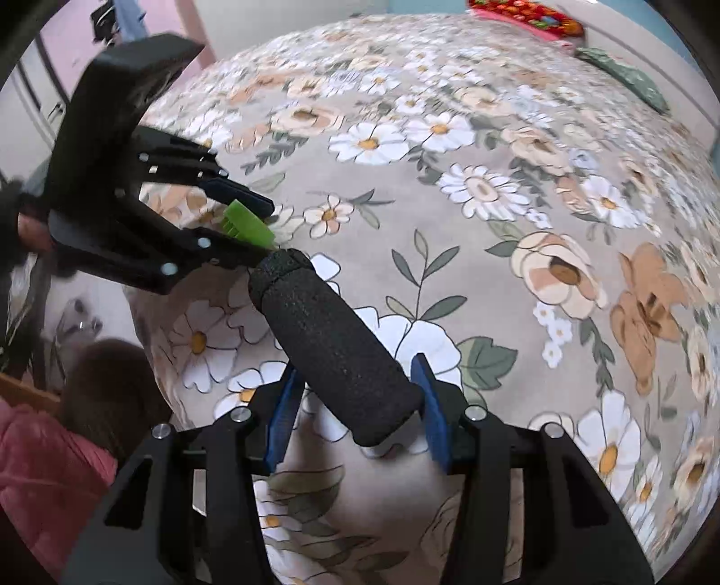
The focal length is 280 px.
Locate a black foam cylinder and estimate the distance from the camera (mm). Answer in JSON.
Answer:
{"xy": [330, 341], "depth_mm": 97}

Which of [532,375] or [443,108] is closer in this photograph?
[532,375]

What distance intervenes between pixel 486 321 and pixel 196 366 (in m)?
0.177

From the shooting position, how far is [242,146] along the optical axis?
25.6cm

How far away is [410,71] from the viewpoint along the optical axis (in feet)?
1.055

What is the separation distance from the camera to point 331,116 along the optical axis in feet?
0.885

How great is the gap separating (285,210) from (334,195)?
0.131ft

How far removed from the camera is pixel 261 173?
229 millimetres

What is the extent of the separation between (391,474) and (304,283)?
95 mm

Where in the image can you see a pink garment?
(40, 472)

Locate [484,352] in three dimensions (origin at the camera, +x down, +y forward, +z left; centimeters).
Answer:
(3.0, 13.1, -6.7)

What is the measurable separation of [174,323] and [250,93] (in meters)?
0.411

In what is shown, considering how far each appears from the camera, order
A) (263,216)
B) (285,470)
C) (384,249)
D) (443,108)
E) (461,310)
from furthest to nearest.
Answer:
1. (443,108)
2. (263,216)
3. (384,249)
4. (461,310)
5. (285,470)

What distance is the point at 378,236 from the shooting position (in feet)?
0.596

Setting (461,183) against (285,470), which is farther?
(461,183)

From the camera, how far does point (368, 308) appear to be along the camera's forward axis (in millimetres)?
153

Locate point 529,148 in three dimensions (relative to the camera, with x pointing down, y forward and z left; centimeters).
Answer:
(-15.4, 21.9, -18.2)

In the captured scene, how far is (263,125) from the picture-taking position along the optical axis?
275 millimetres

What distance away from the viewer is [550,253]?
15.7 cm
